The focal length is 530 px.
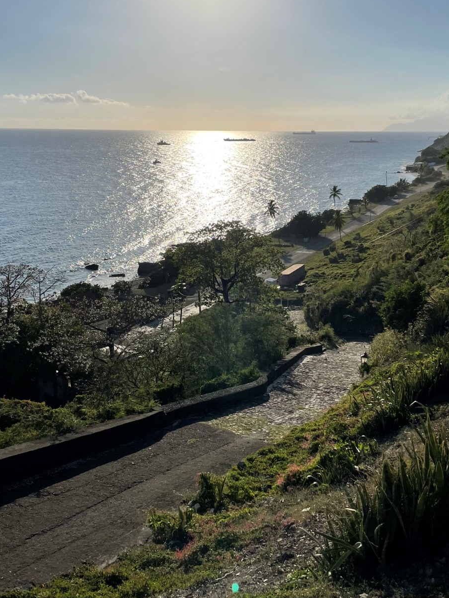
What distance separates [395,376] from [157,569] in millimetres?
6498

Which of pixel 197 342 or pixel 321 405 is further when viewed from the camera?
pixel 197 342

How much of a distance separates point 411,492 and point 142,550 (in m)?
3.82

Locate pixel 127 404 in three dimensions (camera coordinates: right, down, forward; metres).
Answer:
(-2.20, 2.40, 12.32)

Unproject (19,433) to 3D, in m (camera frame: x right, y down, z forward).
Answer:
(-3.91, 2.56, 10.30)

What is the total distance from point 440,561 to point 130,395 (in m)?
10.1

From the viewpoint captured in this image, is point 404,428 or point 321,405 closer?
point 404,428

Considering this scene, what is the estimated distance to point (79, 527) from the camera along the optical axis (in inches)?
314

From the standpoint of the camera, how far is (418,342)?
1587cm

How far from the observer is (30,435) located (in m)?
10.2

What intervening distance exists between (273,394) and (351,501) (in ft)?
32.3

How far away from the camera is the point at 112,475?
379 inches

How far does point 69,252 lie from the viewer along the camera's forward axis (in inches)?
2898

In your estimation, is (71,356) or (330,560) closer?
(330,560)

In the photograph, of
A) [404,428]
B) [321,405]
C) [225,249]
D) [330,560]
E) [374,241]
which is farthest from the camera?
[374,241]

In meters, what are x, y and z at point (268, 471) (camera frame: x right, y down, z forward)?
(0.76, 3.02, 9.61)

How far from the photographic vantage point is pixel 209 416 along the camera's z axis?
13.4 m

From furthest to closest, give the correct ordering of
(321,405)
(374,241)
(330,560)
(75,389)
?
(374,241) → (75,389) → (321,405) → (330,560)

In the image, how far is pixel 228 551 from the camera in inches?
263

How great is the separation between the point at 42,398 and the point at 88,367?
5.68ft

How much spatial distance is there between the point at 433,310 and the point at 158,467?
1053cm

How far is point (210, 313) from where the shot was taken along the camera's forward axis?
65.2 feet

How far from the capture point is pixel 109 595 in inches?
245
